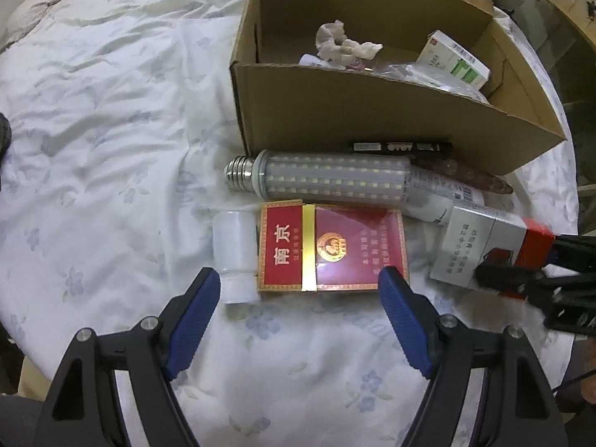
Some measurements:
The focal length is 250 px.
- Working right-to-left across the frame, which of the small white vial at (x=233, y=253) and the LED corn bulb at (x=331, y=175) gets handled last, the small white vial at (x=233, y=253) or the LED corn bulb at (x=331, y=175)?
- The small white vial
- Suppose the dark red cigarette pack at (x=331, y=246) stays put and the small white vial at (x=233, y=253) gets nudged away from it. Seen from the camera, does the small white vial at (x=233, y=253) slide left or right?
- Left
